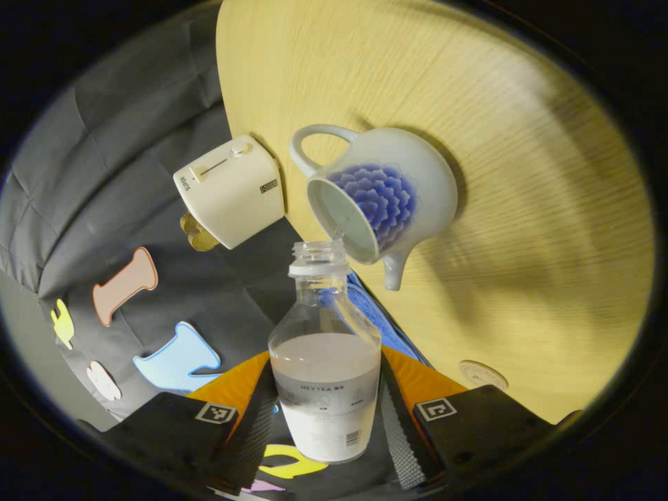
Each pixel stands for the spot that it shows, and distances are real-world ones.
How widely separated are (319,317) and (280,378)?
0.142ft

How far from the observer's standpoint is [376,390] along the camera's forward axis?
0.10 meters

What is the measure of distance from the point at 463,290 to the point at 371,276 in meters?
0.20

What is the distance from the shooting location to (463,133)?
91 mm

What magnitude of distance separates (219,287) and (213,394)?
1.679 ft

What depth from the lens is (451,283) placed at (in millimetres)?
193

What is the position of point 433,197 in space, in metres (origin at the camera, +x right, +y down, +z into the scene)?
(0.054, -0.032, 0.108)

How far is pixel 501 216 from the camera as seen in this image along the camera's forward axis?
0.11 metres

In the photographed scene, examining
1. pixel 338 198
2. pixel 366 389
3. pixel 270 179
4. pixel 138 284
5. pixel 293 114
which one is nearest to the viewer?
pixel 366 389

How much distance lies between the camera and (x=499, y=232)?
0.373 ft

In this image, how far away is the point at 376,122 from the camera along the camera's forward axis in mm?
133

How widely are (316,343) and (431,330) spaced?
0.893 ft

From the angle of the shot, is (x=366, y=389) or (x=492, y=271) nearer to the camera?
(x=366, y=389)

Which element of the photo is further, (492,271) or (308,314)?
(492,271)

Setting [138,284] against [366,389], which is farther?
[138,284]

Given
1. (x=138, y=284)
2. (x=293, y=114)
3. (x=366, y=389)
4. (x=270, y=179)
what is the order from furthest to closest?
(x=138, y=284), (x=270, y=179), (x=293, y=114), (x=366, y=389)

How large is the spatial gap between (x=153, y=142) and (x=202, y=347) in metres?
0.59

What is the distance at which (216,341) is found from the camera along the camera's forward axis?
18.79 inches

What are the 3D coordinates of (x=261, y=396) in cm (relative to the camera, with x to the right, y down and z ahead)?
(-3.3, 7.9, 8.0)

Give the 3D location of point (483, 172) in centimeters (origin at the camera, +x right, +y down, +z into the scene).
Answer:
(8.6, -5.1, 9.8)

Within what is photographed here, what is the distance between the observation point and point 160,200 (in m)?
0.48

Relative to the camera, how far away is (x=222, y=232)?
1.284ft

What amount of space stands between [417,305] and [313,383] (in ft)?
0.78
